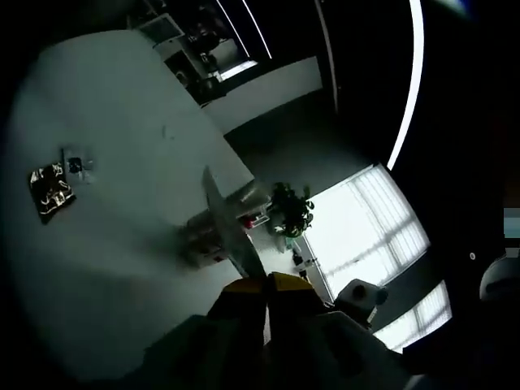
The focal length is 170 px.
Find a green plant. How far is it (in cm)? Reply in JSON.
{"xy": [295, 209], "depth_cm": 110.6}
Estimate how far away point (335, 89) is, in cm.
250.5
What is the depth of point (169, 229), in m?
0.278
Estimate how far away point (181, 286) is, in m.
0.232
